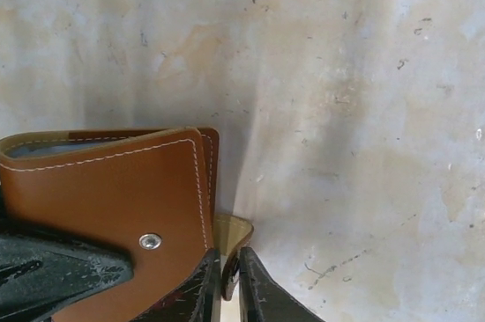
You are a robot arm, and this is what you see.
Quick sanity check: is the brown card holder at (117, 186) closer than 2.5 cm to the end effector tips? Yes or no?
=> no
